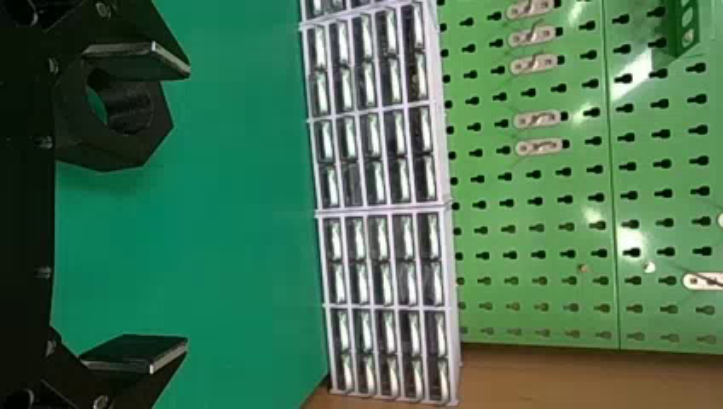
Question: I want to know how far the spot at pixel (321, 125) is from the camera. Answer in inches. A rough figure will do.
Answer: 25 in

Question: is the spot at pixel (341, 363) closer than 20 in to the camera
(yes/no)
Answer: no

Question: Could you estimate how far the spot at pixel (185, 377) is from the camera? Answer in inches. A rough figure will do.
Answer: 14 in

